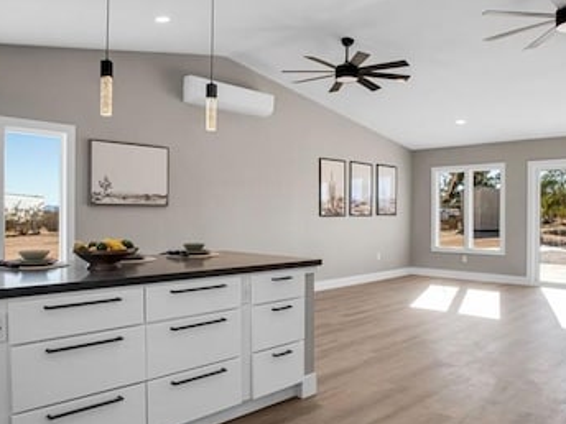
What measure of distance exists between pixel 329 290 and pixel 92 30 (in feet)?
16.1

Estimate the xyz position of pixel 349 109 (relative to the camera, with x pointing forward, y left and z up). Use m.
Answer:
(7.97, -1.04, 1.59)

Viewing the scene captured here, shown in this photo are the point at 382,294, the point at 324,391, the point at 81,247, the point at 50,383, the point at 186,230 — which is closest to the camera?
the point at 50,383

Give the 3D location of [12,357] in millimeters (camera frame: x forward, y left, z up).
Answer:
(2119, 1092, -590)

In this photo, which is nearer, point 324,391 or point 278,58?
point 324,391

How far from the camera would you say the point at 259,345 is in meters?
3.06

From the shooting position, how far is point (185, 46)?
18.5 ft

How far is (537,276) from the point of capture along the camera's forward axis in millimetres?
8224

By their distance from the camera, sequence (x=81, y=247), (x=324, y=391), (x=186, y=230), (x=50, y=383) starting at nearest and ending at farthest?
(x=50, y=383)
(x=81, y=247)
(x=324, y=391)
(x=186, y=230)

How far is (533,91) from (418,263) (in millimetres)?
4287

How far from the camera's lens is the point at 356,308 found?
638 cm

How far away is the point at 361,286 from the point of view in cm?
817

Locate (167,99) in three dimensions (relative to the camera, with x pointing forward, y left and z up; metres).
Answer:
(5.91, 1.31, 1.28)

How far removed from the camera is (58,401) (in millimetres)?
2242

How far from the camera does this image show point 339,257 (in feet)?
27.0

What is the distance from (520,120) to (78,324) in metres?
6.95

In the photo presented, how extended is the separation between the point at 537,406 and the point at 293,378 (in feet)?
4.99

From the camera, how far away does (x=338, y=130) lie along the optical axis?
816 cm

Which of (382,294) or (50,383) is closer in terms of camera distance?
(50,383)

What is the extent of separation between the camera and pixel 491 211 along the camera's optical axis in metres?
8.84

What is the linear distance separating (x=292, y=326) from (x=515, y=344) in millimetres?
2512

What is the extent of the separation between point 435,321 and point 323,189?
298cm

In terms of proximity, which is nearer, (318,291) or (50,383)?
(50,383)
